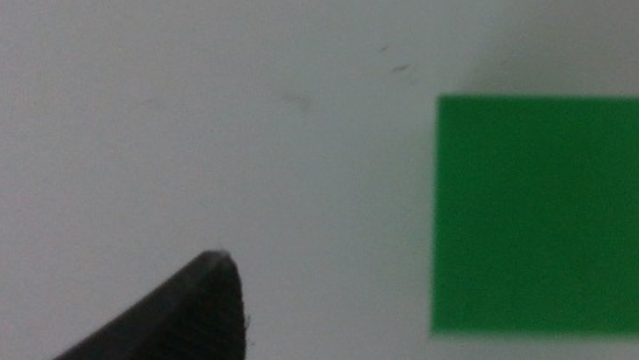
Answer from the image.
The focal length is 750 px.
In the image from the wrist camera, what shift lines the gripper up on the green cube in millimetres?
20 to the right, 3 up
If we only count the gripper's forward direction, how far is the green cube from the fingertips in millimetres?
47
